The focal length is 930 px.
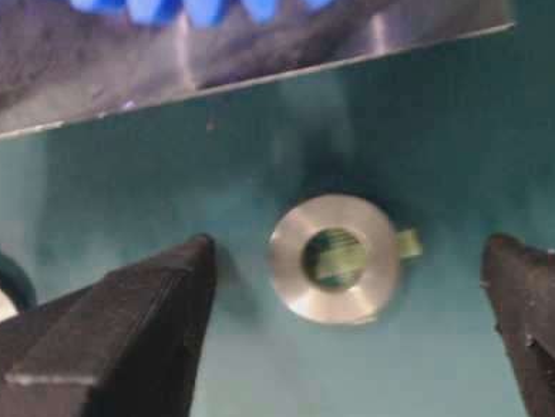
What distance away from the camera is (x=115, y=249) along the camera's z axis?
0.554 feet

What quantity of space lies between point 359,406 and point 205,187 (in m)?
0.051

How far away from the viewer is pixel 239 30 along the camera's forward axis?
5.55 inches

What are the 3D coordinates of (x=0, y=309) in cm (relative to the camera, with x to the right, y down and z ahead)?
(-4.9, 1.8, 16.5)

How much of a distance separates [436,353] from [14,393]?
105mm

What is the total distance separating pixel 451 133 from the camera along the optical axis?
166 mm

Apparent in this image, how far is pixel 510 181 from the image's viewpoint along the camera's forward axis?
0.168 meters

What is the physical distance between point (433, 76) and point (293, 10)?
0.035 m

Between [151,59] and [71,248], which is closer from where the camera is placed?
[151,59]

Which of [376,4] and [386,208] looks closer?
[376,4]

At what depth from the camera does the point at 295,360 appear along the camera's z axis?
0.174 m

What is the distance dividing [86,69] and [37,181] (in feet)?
0.110

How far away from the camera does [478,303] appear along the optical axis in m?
0.172

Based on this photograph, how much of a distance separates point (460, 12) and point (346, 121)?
0.031 meters

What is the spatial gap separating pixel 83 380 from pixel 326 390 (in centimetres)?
9.3

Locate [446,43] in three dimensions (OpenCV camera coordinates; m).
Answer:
(0.030, -0.029, 0.163)

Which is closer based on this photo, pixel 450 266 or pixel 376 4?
pixel 376 4

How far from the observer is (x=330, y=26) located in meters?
0.142

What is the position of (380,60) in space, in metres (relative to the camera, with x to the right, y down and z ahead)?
(0.018, -0.026, 0.163)

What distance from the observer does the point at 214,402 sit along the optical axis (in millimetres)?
175

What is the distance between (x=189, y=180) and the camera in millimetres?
166
